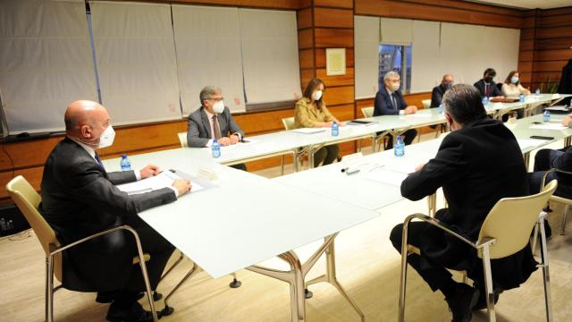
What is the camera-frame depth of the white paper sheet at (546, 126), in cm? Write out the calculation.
Edge pixels: (529, 126), (567, 127)
True size parallel to the image plane ~ 37.2 cm
Size in pixels = sqrt((567 - 529)**2 + (127 - 126)**2) = 38 px
Focal length ~ 380 px
Depth = focal length * true size / size in pixels = 380 * 37.2 / 38 = 372.0 cm
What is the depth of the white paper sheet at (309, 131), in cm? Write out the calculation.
Edge pixels: (291, 130), (327, 130)
True size parallel to the image plane ~ 39.6 cm
Size in pixels = 327 - 291 = 36 px
Depth = focal length * true size / size in pixels = 380 * 39.6 / 36 = 418.0 cm
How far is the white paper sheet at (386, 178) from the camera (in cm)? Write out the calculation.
Edge pixels: (367, 172), (403, 180)
True size parallel to the image plane ~ 22.1 cm
Size in pixels = sqrt((403 - 367)**2 + (180 - 172)**2) = 37 px
Depth = focal length * true size / size in pixels = 380 * 22.1 / 37 = 227.0 cm
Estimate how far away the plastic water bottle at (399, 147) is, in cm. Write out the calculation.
Edge pixels: (399, 135), (398, 157)
True size parallel to the image plane ~ 15.7 cm
Size in pixels = sqrt((399 - 398)**2 + (157 - 135)**2) = 22 px
Depth = focal length * true size / size in pixels = 380 * 15.7 / 22 = 271.2 cm
